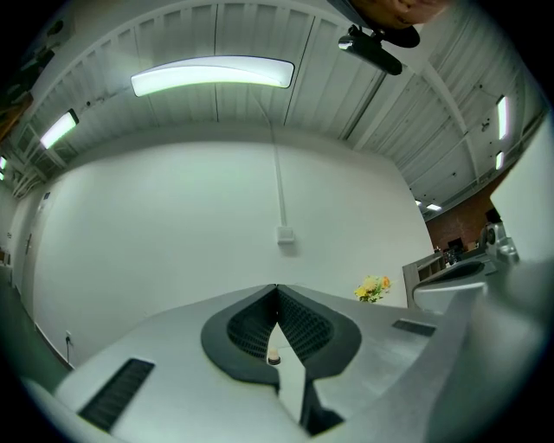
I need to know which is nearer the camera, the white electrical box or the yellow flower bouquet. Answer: The yellow flower bouquet, by the look of it.
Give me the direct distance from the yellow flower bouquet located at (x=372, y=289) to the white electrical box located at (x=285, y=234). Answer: approx 48.1 cm
